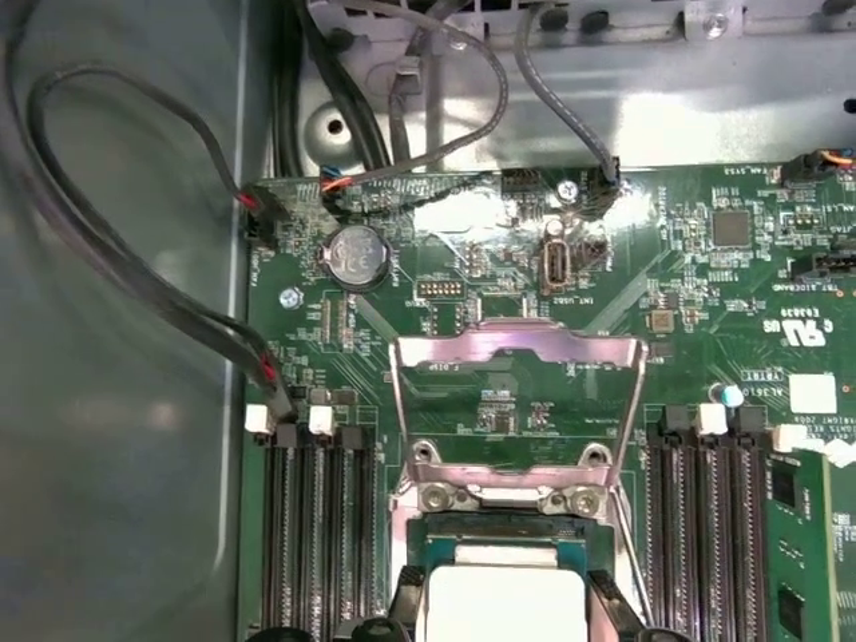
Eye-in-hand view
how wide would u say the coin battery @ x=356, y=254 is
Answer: around 22 mm
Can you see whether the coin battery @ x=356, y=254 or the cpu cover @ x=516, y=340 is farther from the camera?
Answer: the coin battery
